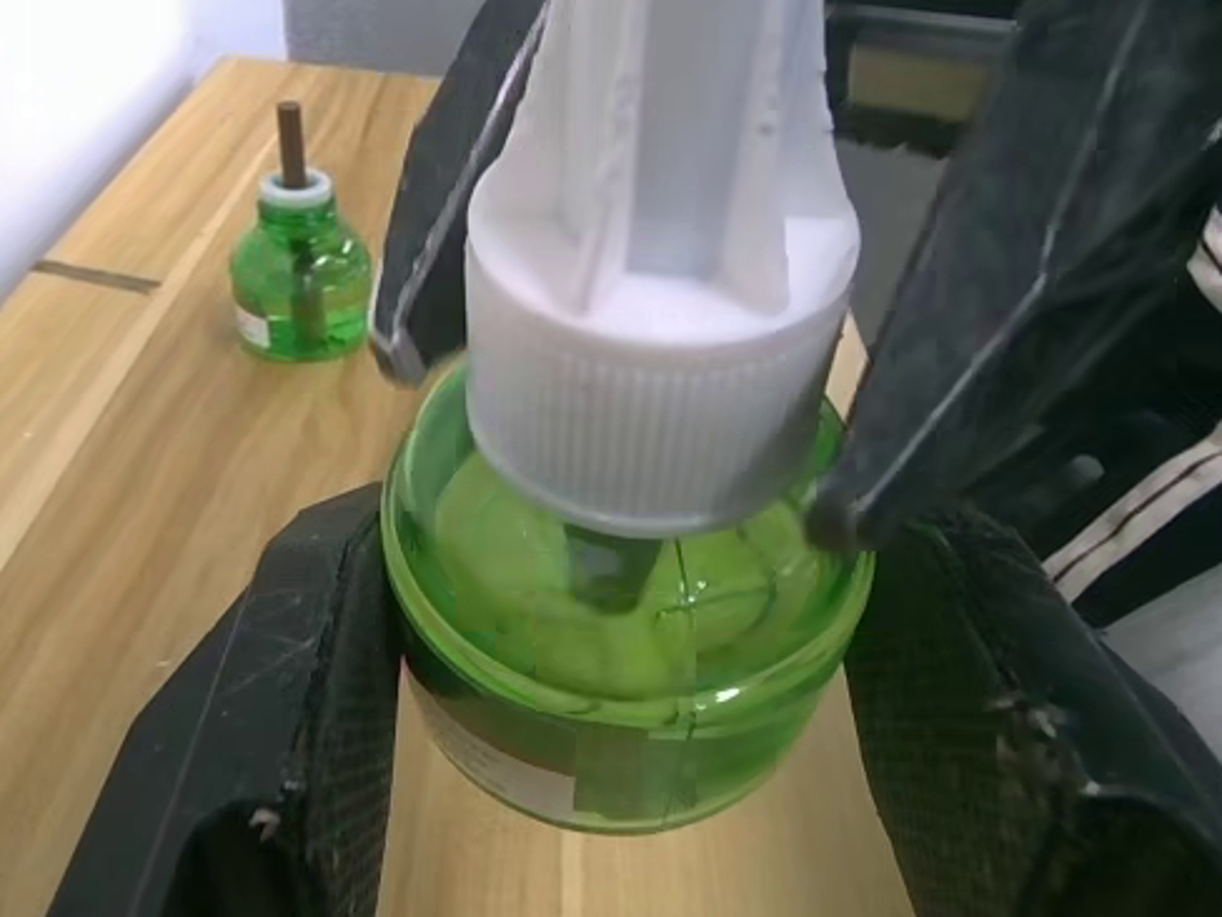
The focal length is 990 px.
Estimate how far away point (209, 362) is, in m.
0.306
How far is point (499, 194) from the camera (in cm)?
6.3
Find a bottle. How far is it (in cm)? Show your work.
Pixel: (299, 266)
Endpoints: (301, 126), (301, 359)
Size in pixels = 359 − 126 = 233 px
Real size ≈ 7.0 cm
Depth = focal length × real size / size in pixels = 990 × 7.0 / 233 = 29.7 cm
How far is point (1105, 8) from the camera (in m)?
0.074
